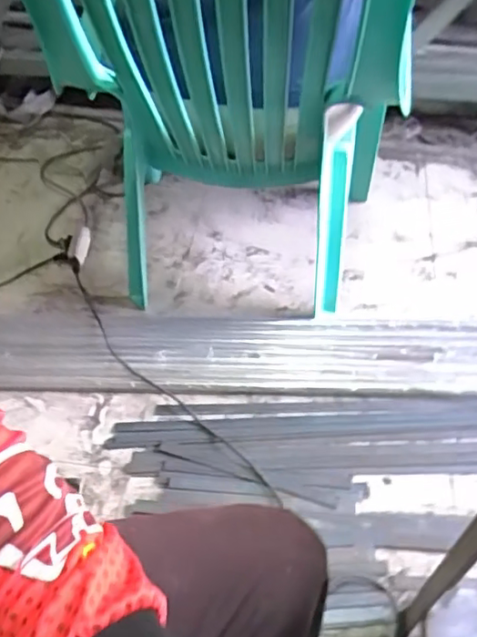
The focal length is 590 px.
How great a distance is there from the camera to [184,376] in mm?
1217

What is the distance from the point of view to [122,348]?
1248mm

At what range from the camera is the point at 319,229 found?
4.103ft

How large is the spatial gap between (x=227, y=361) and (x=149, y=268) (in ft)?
1.24

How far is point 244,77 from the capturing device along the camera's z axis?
1.01 m

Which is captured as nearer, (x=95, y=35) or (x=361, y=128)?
(x=95, y=35)

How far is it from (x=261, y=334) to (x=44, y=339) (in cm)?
47.2

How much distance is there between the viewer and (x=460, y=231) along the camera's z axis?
1.53 m

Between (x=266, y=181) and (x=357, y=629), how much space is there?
2.803 feet

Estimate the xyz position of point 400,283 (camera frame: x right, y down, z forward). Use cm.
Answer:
(38.1, -7.4, 140.6)

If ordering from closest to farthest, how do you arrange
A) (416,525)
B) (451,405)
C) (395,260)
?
(416,525) → (451,405) → (395,260)

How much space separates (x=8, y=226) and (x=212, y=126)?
30.33 inches

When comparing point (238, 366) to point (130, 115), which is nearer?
point (130, 115)

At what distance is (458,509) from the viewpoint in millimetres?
1020

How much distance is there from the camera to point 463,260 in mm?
1473

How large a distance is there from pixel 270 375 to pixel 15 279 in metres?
0.64

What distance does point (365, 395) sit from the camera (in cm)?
118.7

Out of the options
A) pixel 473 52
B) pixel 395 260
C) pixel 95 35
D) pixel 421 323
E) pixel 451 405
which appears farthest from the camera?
pixel 473 52

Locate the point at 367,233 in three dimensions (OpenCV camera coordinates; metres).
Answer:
(0.329, -0.207, 1.549)

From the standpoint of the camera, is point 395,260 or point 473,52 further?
point 473,52

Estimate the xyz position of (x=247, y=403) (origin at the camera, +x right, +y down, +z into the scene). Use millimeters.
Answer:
(18, 176, 1188)

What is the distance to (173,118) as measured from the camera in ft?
3.56

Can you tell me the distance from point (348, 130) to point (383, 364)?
1.500ft
